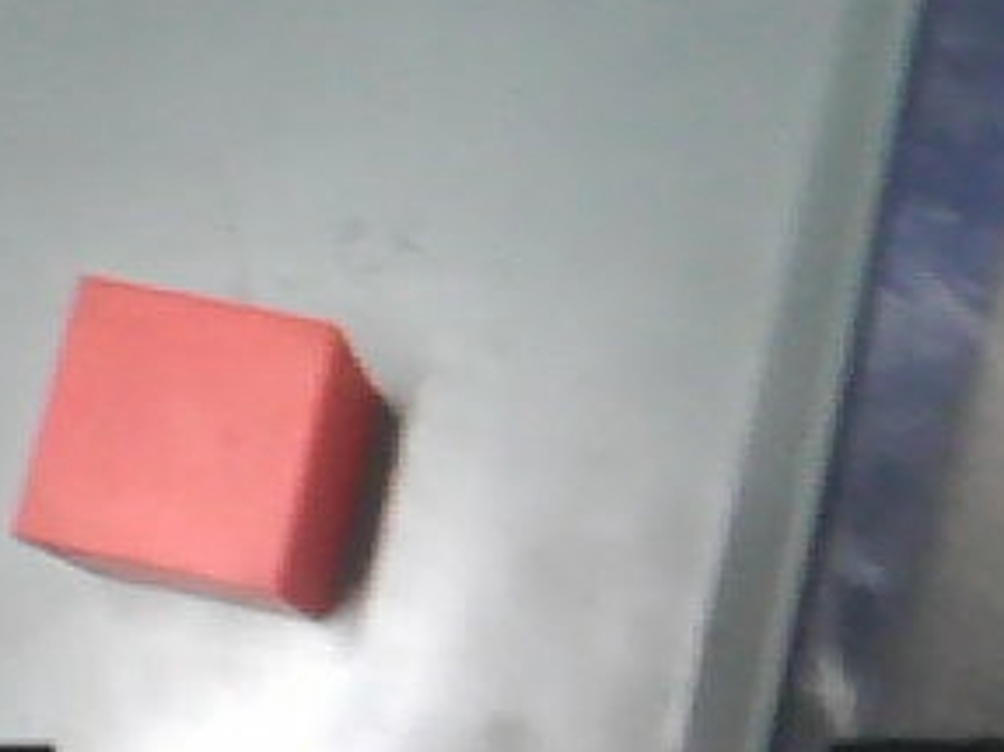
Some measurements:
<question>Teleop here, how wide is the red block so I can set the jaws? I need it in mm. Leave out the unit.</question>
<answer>36</answer>
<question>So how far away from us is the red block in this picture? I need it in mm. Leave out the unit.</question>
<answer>214</answer>
